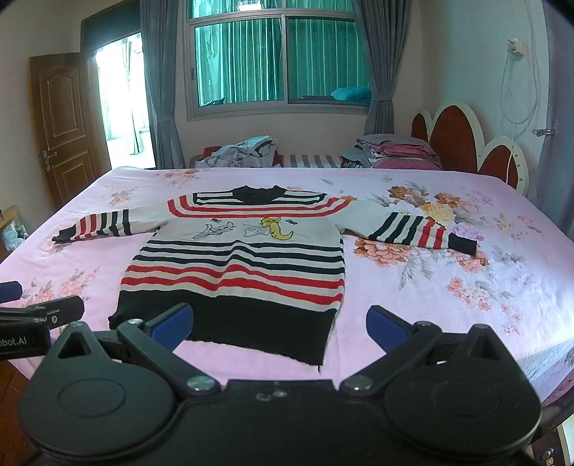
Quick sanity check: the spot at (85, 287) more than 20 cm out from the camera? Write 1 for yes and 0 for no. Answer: 1
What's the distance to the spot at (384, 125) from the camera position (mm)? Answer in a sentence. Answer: The camera is separated from the spot at (384, 125) by 2071 mm.
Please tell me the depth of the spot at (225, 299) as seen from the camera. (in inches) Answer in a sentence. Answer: Relative to the camera, the spot at (225, 299) sits at a depth of 17 in.
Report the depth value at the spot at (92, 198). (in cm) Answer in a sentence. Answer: Relative to the camera, the spot at (92, 198) sits at a depth of 79 cm.
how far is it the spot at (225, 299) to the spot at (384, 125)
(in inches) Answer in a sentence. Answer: The estimated distance from the spot at (384, 125) to the spot at (225, 299) is 88 in.
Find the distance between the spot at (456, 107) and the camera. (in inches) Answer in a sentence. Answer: The estimated depth of the spot at (456, 107) from the camera is 52 in.
